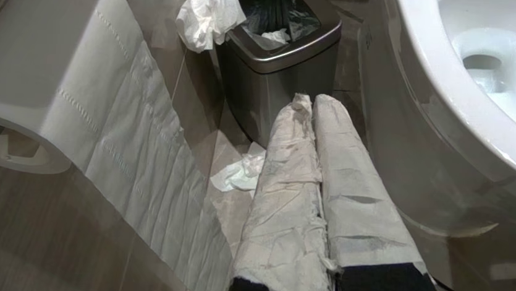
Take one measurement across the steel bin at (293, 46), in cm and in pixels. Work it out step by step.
Real span: about 22.1 cm
Opposite edges: (219, 64), (341, 36)
Apparent span = sqrt((341 - 219)^2 + (64 - 36)^2) = 125 px
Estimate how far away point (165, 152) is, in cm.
33.4
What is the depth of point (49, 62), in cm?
19.4
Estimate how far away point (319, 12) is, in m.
0.680
